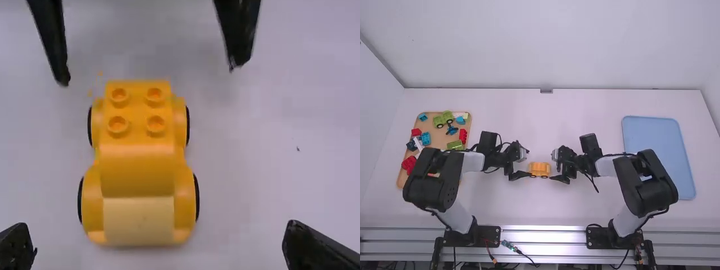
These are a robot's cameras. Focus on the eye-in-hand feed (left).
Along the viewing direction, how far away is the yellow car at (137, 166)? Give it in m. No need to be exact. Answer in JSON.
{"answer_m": 0.11}

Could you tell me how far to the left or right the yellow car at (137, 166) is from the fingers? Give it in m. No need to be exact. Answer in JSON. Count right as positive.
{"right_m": -0.01}

